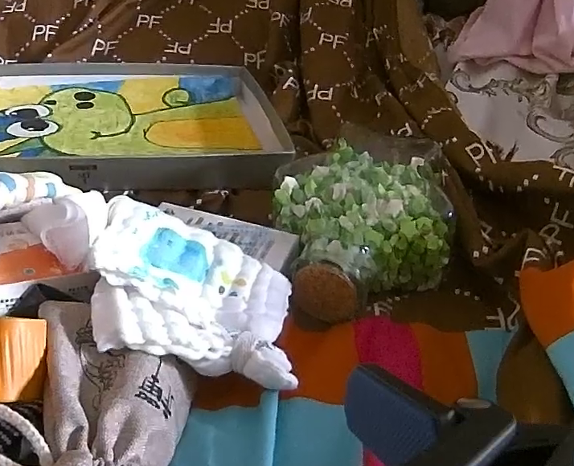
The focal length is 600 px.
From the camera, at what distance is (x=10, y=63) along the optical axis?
645 mm

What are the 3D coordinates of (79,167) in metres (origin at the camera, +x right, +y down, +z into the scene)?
(-0.172, -0.055, 0.476)

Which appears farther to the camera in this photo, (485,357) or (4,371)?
(485,357)

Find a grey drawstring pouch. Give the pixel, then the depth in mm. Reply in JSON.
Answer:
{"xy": [116, 414], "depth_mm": 246}

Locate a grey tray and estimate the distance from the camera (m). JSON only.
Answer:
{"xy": [172, 173], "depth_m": 0.502}

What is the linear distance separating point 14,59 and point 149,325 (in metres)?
0.58

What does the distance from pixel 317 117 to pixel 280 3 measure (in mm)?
269

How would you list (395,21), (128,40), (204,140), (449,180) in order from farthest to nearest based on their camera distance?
(395,21) > (128,40) > (204,140) > (449,180)

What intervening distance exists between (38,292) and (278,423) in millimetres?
154

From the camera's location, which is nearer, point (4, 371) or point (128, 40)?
point (4, 371)

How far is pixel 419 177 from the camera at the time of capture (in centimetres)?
45.8

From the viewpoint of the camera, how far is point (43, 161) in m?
0.46

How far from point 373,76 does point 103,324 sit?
0.55 meters

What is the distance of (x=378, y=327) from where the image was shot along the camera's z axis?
1.260 ft

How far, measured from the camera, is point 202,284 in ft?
1.14

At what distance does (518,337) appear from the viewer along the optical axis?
1.100 ft

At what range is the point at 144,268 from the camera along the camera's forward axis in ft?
1.04

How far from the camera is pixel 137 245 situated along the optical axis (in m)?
0.34

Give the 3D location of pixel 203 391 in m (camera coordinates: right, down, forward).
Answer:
(-0.044, 0.087, 0.319)
